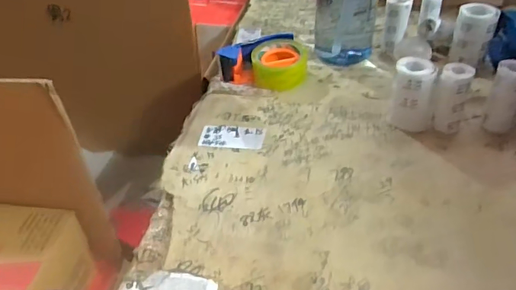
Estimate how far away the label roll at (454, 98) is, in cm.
63.6
